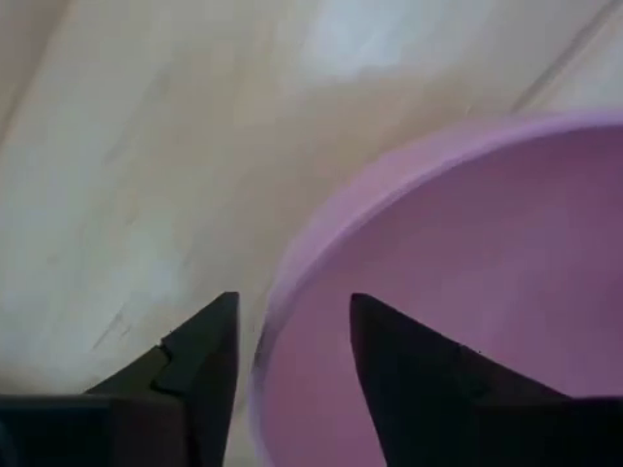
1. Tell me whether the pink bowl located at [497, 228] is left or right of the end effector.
Right
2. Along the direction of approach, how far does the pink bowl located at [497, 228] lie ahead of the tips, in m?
~0.036 metres
